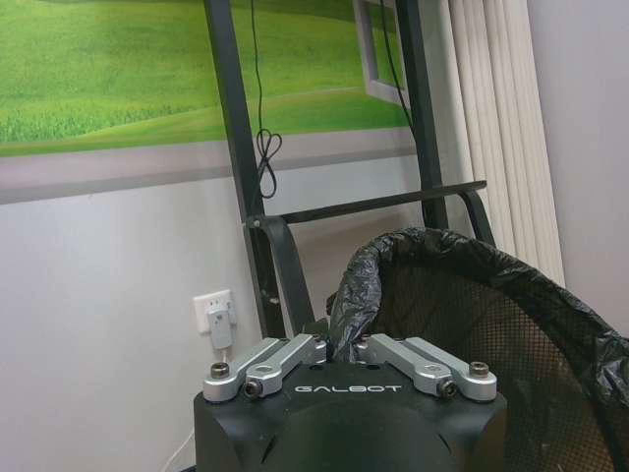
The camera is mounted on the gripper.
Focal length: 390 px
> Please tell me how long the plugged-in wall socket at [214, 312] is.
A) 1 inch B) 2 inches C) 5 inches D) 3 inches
C
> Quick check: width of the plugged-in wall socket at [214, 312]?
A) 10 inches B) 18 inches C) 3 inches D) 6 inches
C
